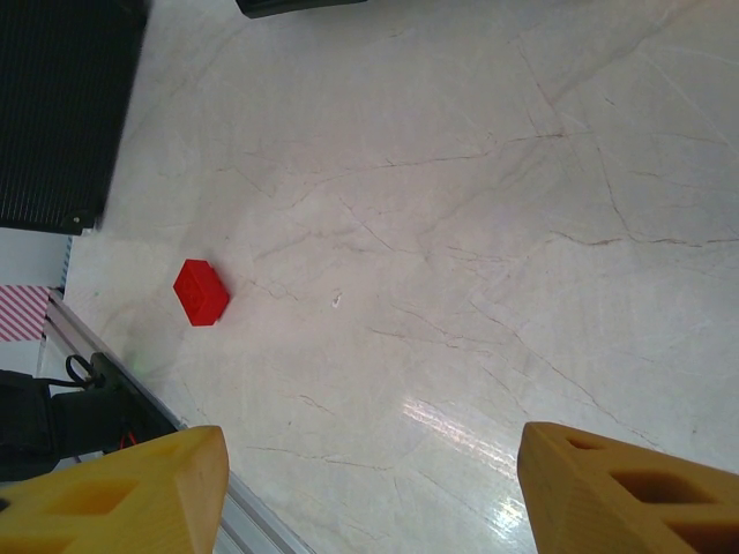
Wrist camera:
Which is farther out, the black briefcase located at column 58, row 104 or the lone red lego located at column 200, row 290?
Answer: the black briefcase
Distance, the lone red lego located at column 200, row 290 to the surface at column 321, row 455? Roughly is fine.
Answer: 0.16 m
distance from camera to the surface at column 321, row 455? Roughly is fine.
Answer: 0.30 m
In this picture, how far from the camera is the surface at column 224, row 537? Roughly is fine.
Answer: 0.36 m
